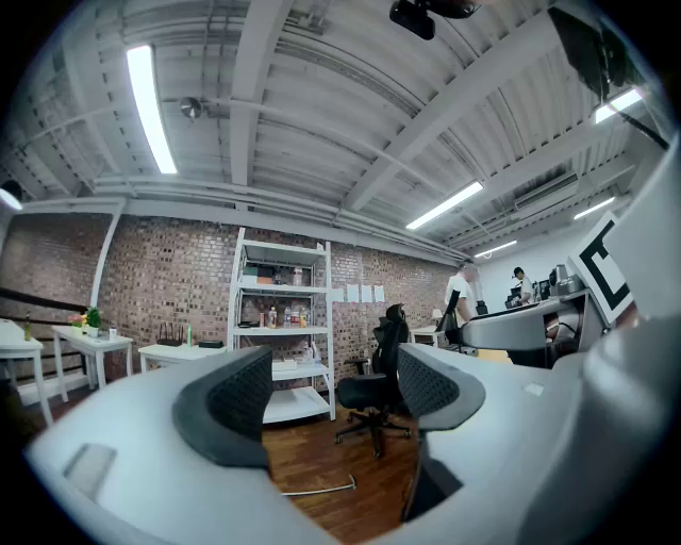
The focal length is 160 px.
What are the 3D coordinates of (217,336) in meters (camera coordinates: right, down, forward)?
(-1.455, 0.789, 1.563)

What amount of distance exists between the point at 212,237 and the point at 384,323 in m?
2.575

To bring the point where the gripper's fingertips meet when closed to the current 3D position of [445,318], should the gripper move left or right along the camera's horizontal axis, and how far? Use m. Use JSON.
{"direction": "right", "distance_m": 0.609}

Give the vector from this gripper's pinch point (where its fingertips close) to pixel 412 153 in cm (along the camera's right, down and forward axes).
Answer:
(74.5, -126.9, 125.1)

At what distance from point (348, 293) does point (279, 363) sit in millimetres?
1478

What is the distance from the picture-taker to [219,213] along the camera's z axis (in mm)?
1880

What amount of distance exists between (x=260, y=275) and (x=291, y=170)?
1.445m

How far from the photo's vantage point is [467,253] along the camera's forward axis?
4825mm

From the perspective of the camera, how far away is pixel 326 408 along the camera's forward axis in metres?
1.347

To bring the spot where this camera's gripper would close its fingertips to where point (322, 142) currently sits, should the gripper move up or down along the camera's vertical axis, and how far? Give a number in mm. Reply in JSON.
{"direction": "up", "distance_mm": 1480}

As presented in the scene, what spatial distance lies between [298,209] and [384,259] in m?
1.892

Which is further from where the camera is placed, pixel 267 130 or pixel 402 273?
pixel 402 273

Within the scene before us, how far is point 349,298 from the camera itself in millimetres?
2526

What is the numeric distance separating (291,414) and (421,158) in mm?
3222

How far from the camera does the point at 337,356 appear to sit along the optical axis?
2.183 meters

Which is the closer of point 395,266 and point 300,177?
point 300,177

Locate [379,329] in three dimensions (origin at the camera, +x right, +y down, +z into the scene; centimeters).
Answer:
(52.0, 76.9, 199.9)

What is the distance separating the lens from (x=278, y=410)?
123.9 cm

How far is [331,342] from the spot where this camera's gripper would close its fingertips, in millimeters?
1616

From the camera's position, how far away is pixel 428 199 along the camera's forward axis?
7.990 ft

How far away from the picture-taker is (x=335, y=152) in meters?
1.669

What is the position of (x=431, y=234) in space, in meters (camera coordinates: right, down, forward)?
(2.366, -0.935, 3.754)

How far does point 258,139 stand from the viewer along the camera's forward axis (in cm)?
138.0

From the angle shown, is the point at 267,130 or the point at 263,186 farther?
the point at 263,186

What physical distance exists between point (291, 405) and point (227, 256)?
76.21 inches

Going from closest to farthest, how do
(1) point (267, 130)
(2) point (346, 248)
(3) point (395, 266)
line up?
(1) point (267, 130), (2) point (346, 248), (3) point (395, 266)

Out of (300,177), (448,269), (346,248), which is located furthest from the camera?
(448,269)
